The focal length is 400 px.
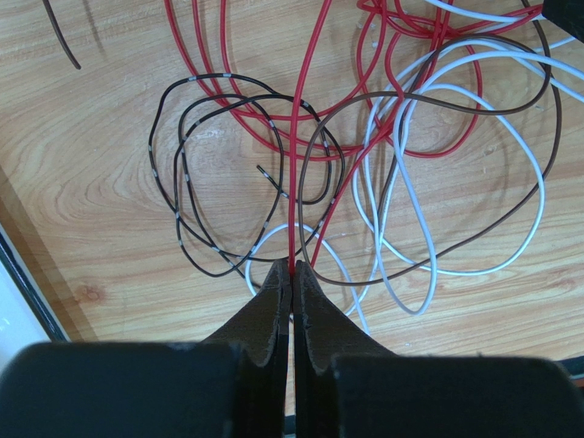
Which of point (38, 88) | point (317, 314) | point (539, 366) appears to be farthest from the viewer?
point (38, 88)

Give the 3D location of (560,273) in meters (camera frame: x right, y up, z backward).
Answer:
(0.149, -0.030, -0.216)

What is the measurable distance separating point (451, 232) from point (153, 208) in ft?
0.49

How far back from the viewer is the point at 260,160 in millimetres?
183

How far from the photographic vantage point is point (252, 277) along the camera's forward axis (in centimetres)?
20.7

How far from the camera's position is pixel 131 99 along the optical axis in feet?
0.56

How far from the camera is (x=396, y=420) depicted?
0.03 metres

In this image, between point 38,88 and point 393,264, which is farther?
point 393,264

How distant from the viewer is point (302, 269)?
0.13 meters

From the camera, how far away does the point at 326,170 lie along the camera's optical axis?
18.6 cm

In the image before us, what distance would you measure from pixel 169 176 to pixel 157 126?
0.076ft

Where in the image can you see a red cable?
(293, 164)

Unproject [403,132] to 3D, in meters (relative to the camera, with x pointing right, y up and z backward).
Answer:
(0.050, 0.039, -0.179)

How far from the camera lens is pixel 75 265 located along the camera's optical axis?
0.655 feet

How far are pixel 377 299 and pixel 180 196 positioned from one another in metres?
0.12

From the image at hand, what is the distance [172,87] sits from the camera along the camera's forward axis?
0.17 m

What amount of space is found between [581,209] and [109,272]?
24.5cm

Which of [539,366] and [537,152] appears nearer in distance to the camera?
[539,366]
